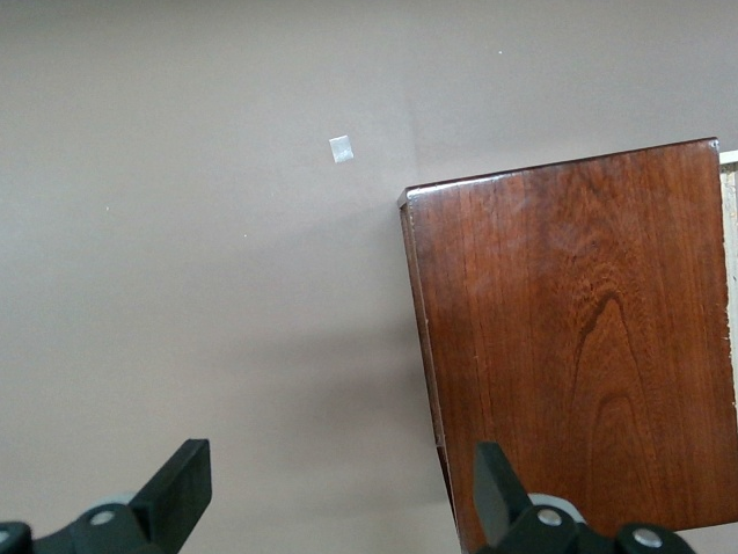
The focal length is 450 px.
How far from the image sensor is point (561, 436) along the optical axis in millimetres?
389

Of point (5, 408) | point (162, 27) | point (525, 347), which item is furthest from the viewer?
point (5, 408)

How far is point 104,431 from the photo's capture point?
0.613 metres

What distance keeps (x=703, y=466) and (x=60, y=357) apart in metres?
0.745

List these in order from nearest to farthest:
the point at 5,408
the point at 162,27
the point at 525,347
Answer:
1. the point at 525,347
2. the point at 162,27
3. the point at 5,408

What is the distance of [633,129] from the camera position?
0.555 metres

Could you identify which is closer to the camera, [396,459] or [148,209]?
[148,209]

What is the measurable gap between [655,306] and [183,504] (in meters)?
0.386

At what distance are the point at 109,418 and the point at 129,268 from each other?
21.2cm

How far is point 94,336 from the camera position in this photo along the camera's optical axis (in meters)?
0.597

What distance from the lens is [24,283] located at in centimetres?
59.0

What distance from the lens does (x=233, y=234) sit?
577mm

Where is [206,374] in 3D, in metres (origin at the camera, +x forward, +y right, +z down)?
(0.601, -0.218, 0.131)

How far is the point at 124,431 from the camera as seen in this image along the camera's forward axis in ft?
2.011

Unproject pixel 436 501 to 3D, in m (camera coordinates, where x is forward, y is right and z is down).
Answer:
(0.619, 0.094, 0.312)

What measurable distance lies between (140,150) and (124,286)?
177 millimetres

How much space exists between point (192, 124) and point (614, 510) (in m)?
0.618

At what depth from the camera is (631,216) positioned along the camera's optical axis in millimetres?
366

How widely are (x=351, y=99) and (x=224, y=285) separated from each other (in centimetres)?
28.7

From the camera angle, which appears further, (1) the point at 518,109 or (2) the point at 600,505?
(1) the point at 518,109

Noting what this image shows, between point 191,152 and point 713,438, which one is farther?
point 191,152

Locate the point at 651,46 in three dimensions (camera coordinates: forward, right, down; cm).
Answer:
(54.2, 34.4, -28.0)

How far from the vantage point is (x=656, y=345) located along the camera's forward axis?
378mm
